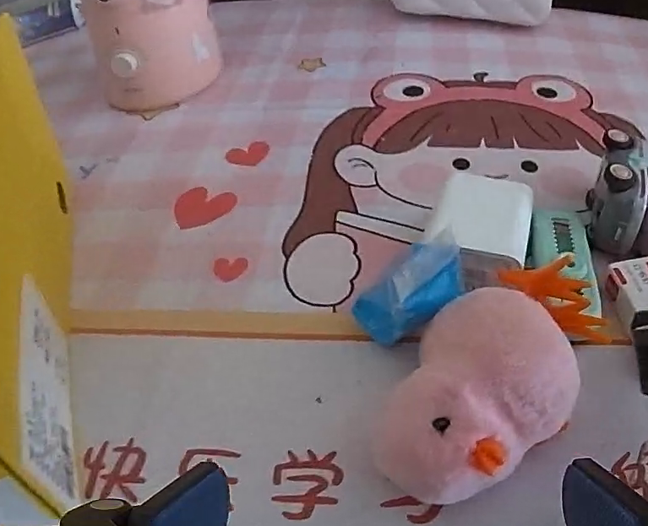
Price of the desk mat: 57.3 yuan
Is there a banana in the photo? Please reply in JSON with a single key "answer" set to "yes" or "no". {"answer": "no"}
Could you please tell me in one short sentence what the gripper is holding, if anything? The gripper is not holding anything.
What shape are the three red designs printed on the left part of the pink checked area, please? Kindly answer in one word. Heart
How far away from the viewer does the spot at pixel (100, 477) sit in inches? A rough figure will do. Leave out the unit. 9
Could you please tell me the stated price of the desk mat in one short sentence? The desk mat costs 57.3 yuan.
